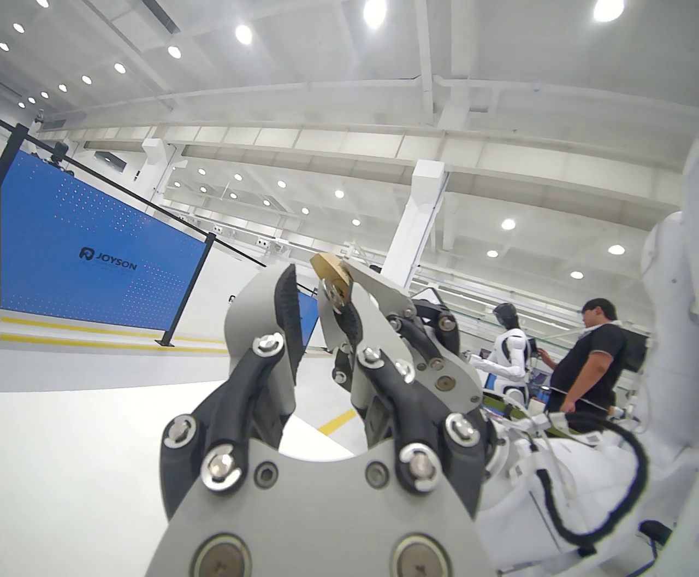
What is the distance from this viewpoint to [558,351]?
235.74 inches

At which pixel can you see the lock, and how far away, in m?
[329, 268], 0.154 m

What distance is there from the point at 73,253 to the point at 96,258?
131mm

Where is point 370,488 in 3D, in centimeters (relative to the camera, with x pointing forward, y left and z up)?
(6.8, -1.1, -5.3)

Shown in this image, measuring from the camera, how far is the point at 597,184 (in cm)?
334.9

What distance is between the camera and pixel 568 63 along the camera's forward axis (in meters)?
2.879

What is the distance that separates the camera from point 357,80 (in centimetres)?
432.8

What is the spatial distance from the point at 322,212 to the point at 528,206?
4.657m

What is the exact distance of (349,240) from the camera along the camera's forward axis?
7135 millimetres

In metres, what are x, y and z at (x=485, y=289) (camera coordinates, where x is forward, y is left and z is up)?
(6.307, -3.797, 0.061)

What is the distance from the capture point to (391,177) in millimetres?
5247

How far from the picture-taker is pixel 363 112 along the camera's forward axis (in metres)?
4.942

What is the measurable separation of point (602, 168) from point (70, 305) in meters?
6.080

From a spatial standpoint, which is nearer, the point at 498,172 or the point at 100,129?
the point at 498,172

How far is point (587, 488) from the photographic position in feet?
1.372

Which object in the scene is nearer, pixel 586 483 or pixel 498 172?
pixel 586 483

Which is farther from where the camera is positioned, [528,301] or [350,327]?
[528,301]

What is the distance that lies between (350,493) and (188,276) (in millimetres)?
2613
